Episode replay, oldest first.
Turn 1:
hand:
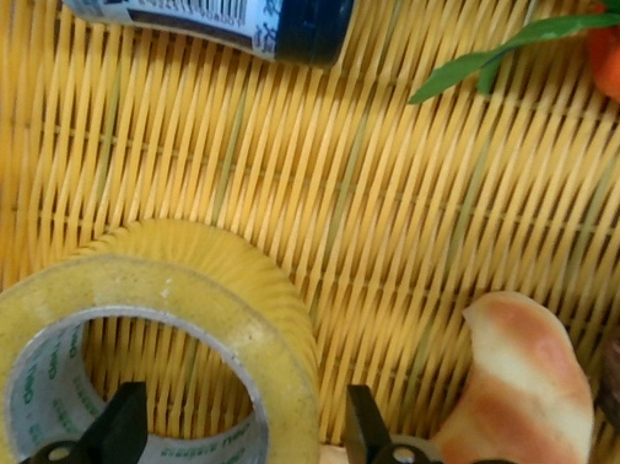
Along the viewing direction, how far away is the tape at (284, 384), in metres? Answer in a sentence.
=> The z-distance from the camera to the tape at (284, 384) is 0.134 m.
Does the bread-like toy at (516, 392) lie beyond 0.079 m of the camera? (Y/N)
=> Y
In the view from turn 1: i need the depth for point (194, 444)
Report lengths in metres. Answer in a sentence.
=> From where the picture was taken, point (194, 444) is about 0.191 m away.
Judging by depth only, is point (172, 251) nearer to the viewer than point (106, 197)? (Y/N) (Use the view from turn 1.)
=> Y
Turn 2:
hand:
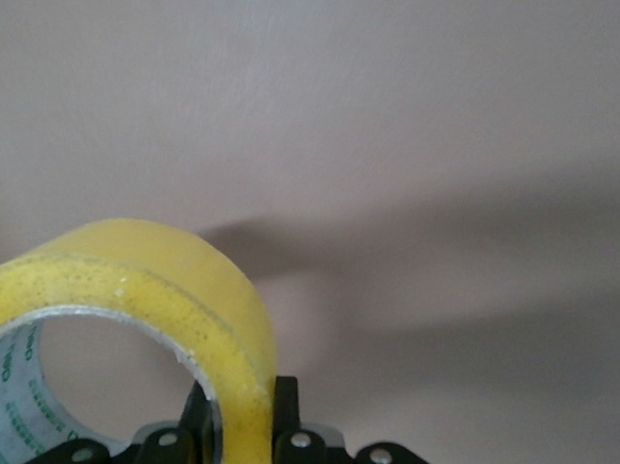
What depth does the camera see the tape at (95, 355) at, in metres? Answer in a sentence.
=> The camera is separated from the tape at (95, 355) by 0.295 m.
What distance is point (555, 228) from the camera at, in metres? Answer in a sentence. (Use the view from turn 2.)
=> In camera coordinates, point (555, 228) has a depth of 0.228 m.
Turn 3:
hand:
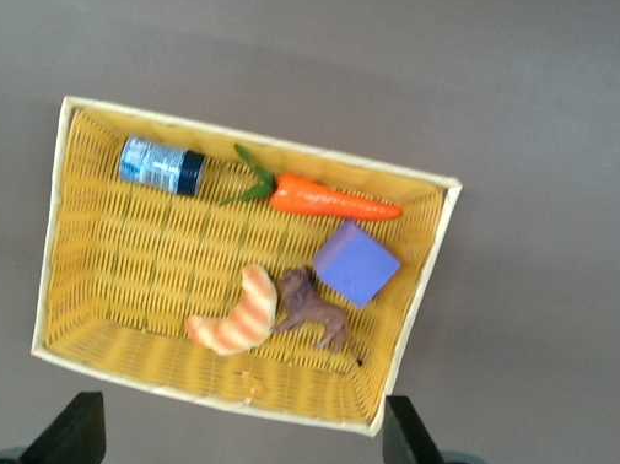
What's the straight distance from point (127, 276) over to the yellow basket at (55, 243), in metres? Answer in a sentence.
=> A straight line from point (127, 276) to the yellow basket at (55, 243) would be 0.094 m long.
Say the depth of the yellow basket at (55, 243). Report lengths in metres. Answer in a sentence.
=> From where the picture was taken, the yellow basket at (55, 243) is about 0.463 m away.
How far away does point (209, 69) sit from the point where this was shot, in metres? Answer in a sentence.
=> From where the picture was taken, point (209, 69) is about 0.494 m away.
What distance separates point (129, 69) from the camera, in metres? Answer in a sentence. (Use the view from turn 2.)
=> The z-distance from the camera to point (129, 69) is 0.252 m.
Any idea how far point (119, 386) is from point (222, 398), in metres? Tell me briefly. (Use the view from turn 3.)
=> Straight-line distance, point (119, 386) to point (222, 398): 0.152 m.
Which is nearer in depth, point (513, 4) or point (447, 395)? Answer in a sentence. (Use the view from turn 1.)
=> Looking at point (513, 4) and point (447, 395), what sits nearer the lens is point (513, 4).
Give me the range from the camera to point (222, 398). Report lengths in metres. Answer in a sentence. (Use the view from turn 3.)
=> The z-distance from the camera to point (222, 398) is 0.508 m.
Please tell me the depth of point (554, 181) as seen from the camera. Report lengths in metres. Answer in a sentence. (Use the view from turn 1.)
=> The scene depth at point (554, 181) is 0.174 m.
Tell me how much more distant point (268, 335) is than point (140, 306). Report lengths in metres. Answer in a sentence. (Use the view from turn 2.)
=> From the camera, point (268, 335) is more distant than point (140, 306) by 0.037 m.
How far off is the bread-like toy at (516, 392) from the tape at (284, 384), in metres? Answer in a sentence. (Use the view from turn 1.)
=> distance from the tape at (284, 384) to the bread-like toy at (516, 392) is roughly 0.082 m
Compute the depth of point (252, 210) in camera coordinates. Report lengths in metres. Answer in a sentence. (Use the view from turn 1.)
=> The estimated depth of point (252, 210) from the camera is 0.178 m.
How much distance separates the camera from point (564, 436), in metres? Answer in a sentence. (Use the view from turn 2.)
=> Point (564, 436) is at a depth of 0.246 m.
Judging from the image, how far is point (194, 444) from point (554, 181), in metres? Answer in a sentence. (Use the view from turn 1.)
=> The distance from point (194, 444) to point (554, 181) is 0.172 m.
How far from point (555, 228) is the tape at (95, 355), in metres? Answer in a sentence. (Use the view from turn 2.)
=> A string stretched from the tape at (95, 355) to point (555, 228) would measure 0.273 m.
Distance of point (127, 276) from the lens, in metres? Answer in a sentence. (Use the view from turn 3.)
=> Looking through the camera, point (127, 276) is about 0.535 m away.
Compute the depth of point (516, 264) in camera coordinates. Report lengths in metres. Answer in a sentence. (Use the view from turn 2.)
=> The scene depth at point (516, 264) is 0.234 m.
